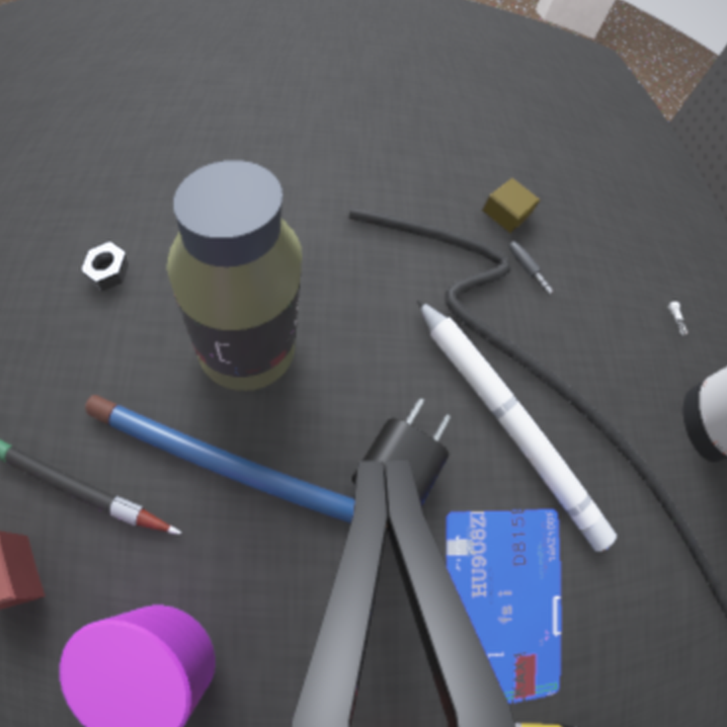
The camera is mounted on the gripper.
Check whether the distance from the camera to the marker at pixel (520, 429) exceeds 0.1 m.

yes

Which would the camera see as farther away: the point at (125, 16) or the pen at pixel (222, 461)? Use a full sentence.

In this photo, of the point at (125, 16) and the pen at pixel (222, 461), the more distant one is the point at (125, 16).

